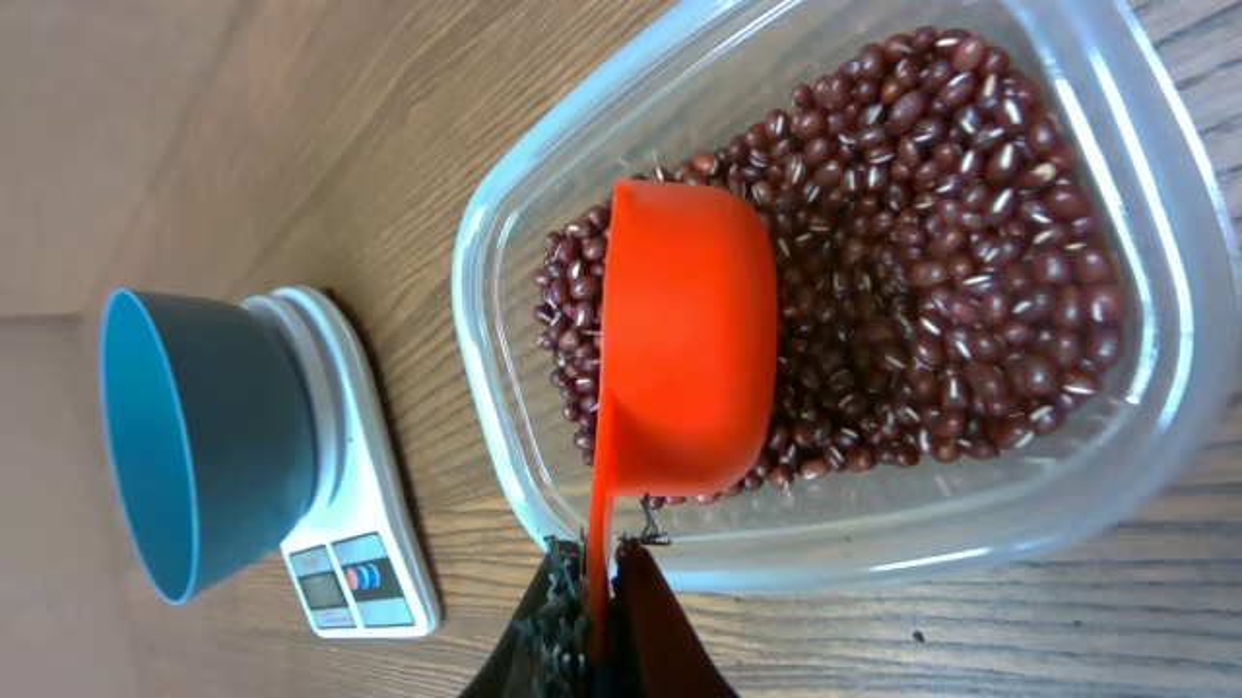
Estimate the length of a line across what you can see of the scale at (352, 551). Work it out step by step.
Actual size ~ 21.0 cm
Edges: (277, 291), (376, 636)
Size in the image = sqrt((376 - 277)**2 + (636 - 291)**2) = 359 px
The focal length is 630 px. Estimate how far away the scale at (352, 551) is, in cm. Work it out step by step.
Distance from the camera = focal length * actual size / size in the image = 630 * 21.0 / 359 = 36.9 cm
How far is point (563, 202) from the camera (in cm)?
17.5
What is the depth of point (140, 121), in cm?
53.2
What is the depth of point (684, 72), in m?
0.136
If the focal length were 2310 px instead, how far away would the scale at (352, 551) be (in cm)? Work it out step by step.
Distance from the camera = focal length * actual size / size in the image = 2310 * 21.0 / 359 = 135.1 cm
